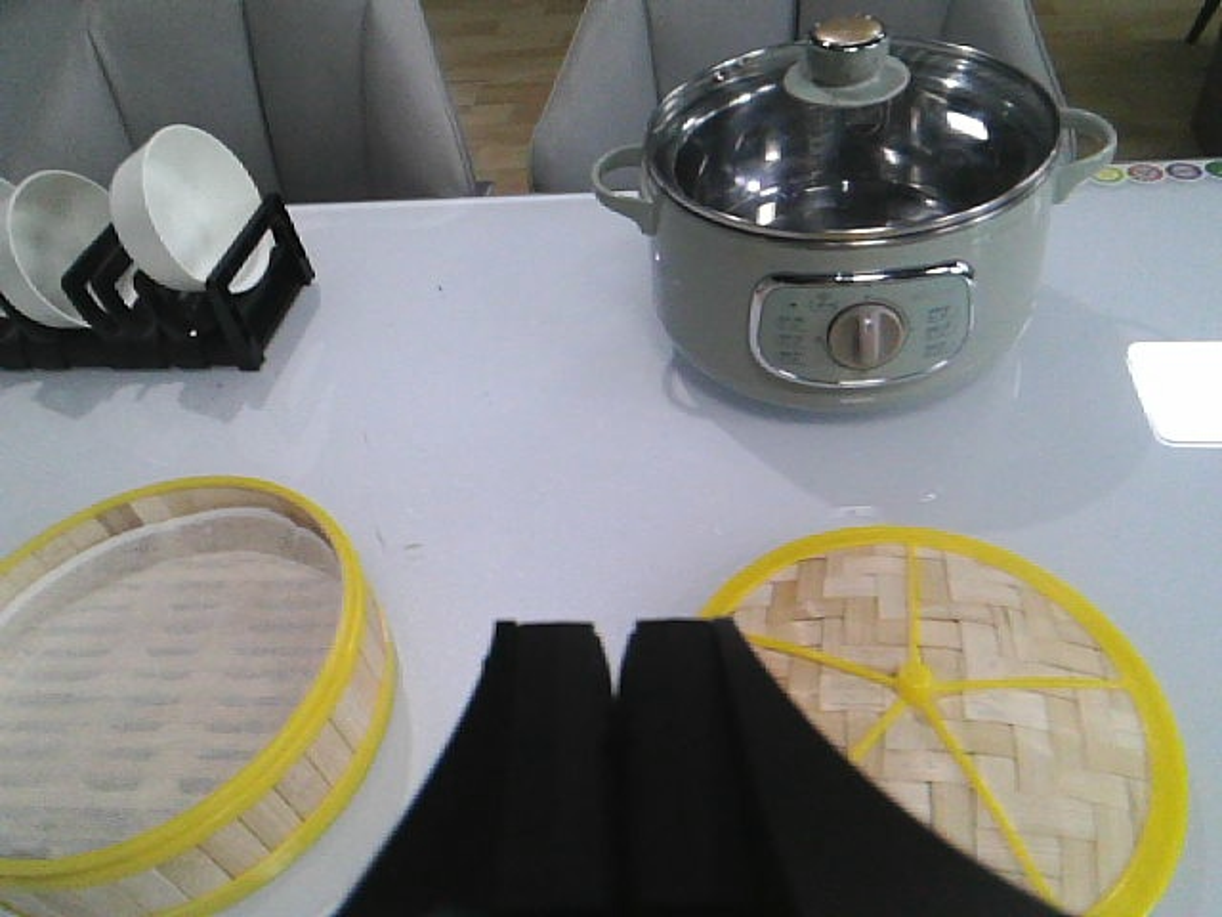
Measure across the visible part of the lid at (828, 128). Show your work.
Physical span ~ 23.5 cm
Endpoints: (650, 128), (1058, 128)
Span in pixels = 1058 - 650 = 408 px
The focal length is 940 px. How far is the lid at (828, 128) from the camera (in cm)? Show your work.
Depth = focal length * physical span / span in pixels = 940 * 23.5 / 408 = 54.1 cm
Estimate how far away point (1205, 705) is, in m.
0.436
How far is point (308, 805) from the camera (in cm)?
42.8
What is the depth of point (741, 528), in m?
0.541
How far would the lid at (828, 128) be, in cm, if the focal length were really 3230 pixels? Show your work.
Depth = focal length * physical span / span in pixels = 3230 * 23.5 / 408 = 186.0 cm
